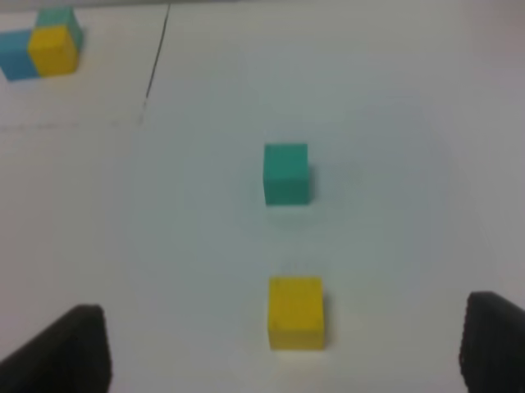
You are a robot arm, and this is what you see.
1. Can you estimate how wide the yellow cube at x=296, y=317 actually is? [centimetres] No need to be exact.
4 centimetres
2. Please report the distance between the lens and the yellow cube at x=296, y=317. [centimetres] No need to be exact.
34 centimetres
